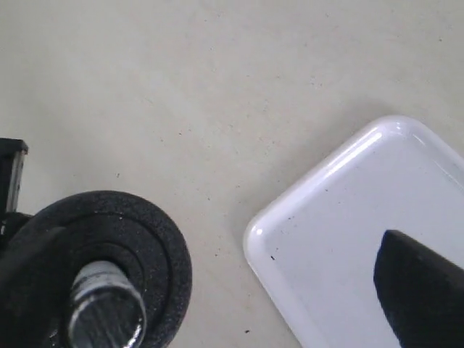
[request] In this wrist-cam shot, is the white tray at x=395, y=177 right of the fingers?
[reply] Yep
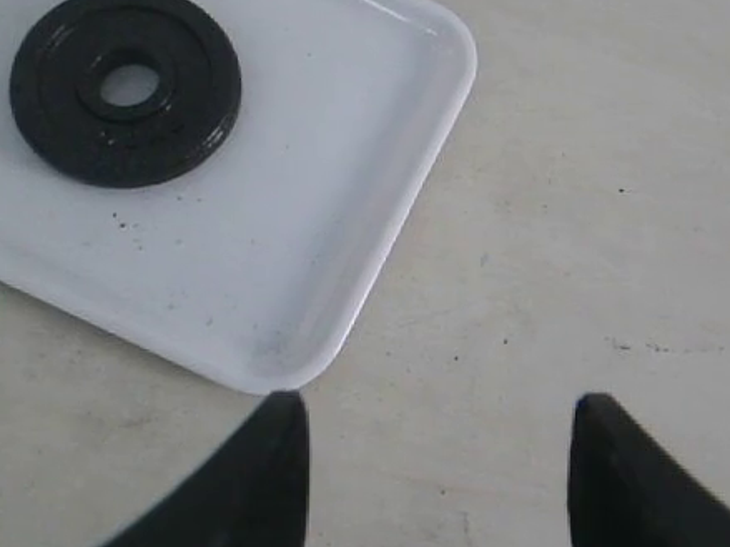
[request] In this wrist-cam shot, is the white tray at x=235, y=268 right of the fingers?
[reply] Nope
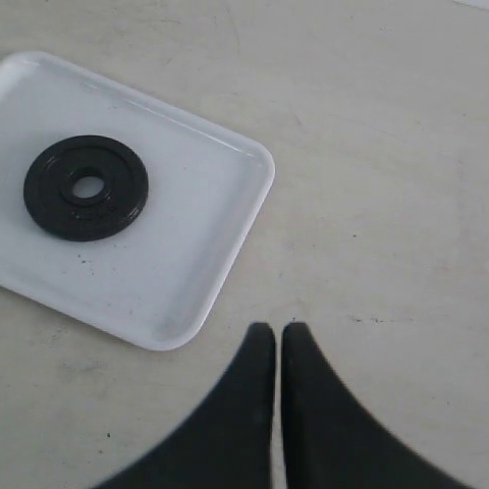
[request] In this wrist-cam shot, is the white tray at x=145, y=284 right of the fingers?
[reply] Nope
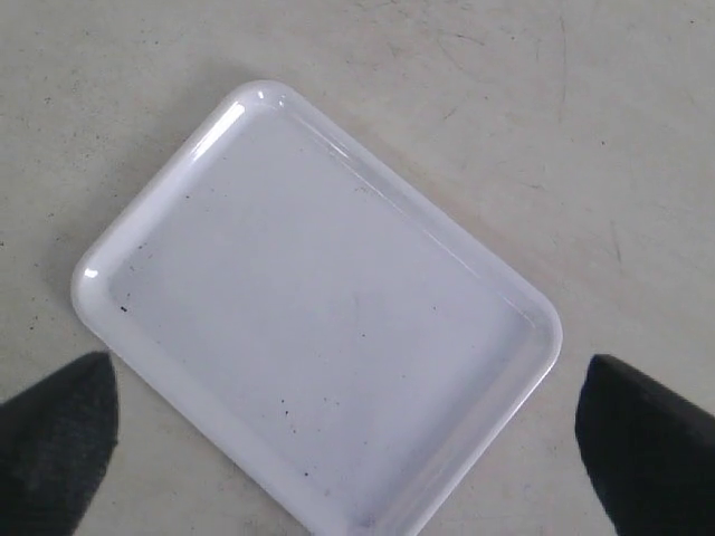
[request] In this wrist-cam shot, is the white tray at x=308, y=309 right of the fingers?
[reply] Nope
